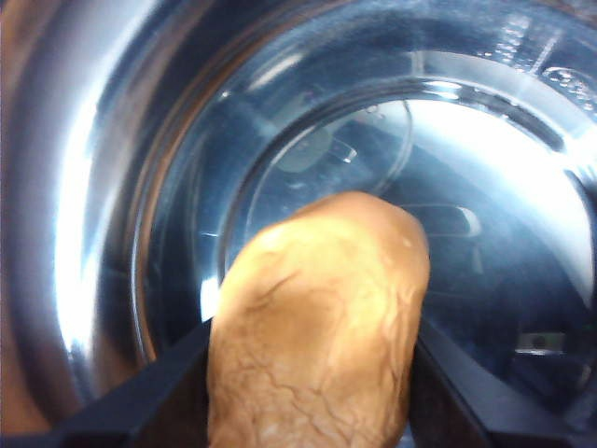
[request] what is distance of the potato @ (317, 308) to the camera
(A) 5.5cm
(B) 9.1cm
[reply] B
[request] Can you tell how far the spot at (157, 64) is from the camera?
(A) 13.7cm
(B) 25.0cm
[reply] A
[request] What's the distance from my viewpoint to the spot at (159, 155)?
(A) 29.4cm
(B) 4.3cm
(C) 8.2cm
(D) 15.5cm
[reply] D
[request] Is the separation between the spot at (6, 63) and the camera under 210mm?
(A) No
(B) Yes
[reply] B
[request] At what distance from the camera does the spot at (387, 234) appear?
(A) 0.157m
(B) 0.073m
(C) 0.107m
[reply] C
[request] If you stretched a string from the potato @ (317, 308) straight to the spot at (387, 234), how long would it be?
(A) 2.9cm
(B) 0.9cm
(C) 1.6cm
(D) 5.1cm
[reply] A
